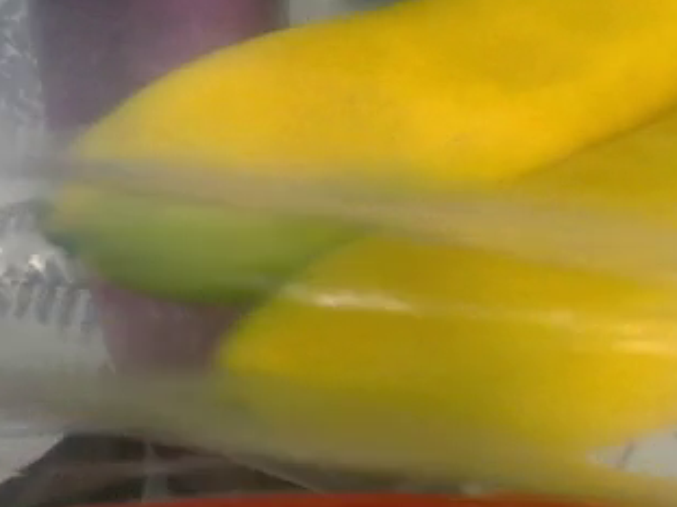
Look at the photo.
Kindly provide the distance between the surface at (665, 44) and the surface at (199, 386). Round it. 4 inches
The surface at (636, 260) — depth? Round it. Estimated at 6 inches.
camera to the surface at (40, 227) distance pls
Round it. Its depth is about 6 inches.
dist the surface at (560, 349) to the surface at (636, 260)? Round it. 1 inch or so.
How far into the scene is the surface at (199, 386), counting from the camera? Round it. Looks like 6 inches.
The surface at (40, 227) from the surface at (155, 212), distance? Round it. Estimated: 1 inch.
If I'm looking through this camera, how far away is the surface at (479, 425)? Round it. The depth is 6 inches.
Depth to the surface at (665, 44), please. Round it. About 6 inches from the camera.
